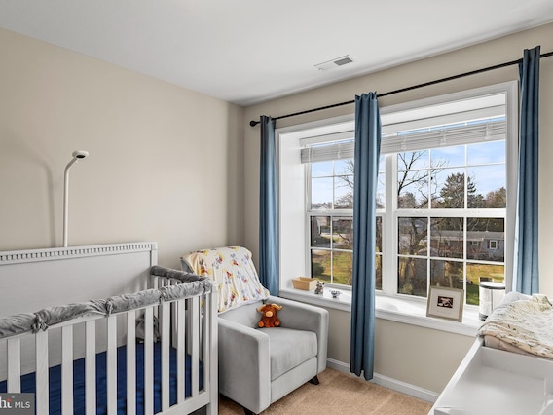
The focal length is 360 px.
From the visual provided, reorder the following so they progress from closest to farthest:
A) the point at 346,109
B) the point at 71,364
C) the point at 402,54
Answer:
1. the point at 71,364
2. the point at 402,54
3. the point at 346,109

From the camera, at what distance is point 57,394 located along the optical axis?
1780 millimetres

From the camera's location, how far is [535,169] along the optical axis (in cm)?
203

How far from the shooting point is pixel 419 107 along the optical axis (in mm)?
2534

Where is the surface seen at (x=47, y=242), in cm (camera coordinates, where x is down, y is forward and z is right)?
(22, 233, -148)

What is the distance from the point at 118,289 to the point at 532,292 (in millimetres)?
2648

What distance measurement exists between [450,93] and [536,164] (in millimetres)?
715

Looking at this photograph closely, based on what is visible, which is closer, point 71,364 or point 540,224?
point 71,364

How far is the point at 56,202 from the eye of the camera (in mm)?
2375

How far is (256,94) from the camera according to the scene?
334 centimetres

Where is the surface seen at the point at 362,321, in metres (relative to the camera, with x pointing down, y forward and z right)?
(0.85, 2.67, 0.64)

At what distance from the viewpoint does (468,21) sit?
205 centimetres

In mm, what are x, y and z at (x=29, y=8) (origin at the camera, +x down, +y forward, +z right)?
(-1063, 1924, -1317)

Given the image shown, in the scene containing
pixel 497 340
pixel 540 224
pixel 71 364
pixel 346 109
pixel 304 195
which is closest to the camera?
pixel 497 340

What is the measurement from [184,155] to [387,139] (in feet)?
5.66

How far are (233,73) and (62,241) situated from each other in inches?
67.7

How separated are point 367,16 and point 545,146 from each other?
1268 mm

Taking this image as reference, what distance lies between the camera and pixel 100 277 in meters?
2.49

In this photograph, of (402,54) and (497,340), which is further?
(402,54)

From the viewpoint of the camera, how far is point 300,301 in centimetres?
323

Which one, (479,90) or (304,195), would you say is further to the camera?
(304,195)

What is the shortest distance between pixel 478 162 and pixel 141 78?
8.70 ft

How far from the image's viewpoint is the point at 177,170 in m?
3.08
